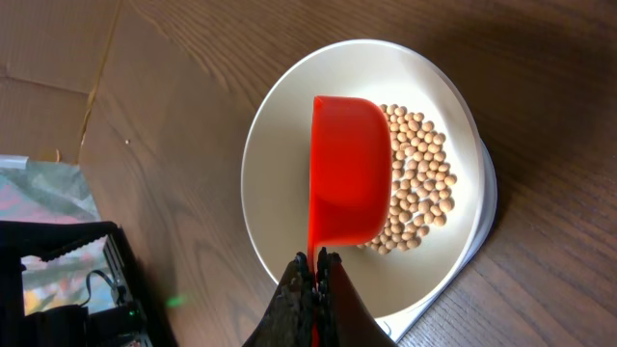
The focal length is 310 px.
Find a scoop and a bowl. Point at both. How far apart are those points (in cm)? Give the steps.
Scoop: pixel (350, 134), depth: about 9.9 cm
Bowl: pixel (373, 70), depth: about 20.4 cm
Gap in the image plane: about 6.2 cm
Depth gap = 20.4 - 9.9 = 10.5 cm
Total distance = sqrt(gap in the image plane^2 + depth gap^2) = sqrt(6.2^2 + 10.5^2) = 12.2 cm
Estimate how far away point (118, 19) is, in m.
0.709
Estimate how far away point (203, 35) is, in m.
0.474
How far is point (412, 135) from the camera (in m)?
0.219
